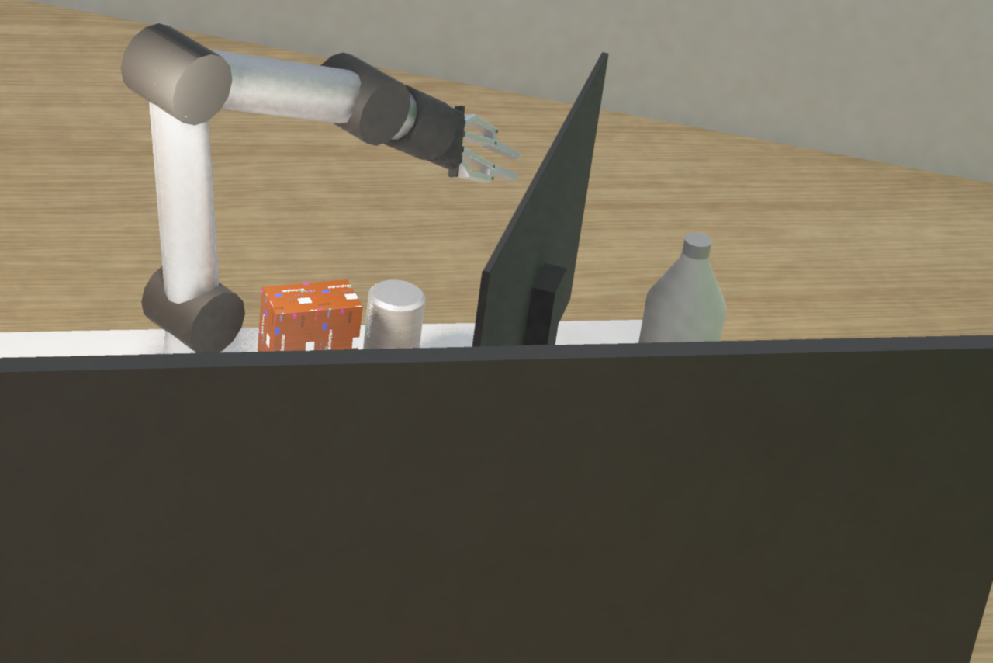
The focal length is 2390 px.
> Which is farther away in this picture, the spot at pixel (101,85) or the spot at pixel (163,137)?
The spot at pixel (101,85)
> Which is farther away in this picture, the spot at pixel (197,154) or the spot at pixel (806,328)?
The spot at pixel (806,328)
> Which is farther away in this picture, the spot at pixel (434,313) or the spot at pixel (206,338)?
The spot at pixel (434,313)
